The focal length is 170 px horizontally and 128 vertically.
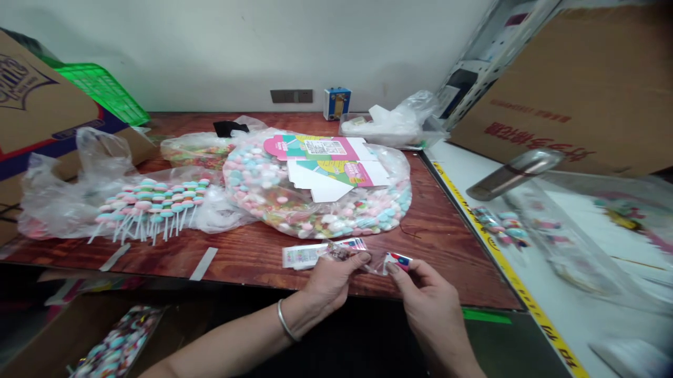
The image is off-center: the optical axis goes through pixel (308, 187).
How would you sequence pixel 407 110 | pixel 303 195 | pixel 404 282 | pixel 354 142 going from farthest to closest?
pixel 407 110
pixel 354 142
pixel 303 195
pixel 404 282

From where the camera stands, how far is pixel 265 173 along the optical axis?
0.42 metres

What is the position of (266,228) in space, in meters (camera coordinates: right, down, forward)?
(-0.109, 0.140, 0.431)

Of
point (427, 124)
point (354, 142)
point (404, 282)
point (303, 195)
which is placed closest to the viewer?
point (404, 282)

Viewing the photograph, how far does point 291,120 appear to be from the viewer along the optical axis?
982 millimetres

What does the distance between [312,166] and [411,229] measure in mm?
327

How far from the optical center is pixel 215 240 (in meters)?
0.41

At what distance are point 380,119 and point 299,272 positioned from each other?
2.371 ft

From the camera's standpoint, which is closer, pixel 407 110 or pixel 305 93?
pixel 407 110

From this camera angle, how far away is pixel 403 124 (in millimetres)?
604

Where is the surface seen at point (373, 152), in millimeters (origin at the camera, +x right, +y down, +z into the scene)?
(207, -148, 525)

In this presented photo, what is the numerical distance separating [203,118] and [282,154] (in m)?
0.93

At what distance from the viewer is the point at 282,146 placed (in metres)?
0.46

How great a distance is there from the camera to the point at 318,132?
0.83 metres

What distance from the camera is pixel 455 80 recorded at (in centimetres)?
85.0

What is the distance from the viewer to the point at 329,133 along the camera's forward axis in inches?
32.64

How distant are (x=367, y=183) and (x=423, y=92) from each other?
0.53m

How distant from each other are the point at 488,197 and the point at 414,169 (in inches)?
8.56

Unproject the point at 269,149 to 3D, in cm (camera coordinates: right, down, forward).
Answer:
(-10.5, -13.5, 44.3)

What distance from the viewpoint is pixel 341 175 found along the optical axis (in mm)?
429

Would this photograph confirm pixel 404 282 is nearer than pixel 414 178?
Yes

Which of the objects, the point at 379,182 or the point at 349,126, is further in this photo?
the point at 349,126

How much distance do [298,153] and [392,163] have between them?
0.27 meters
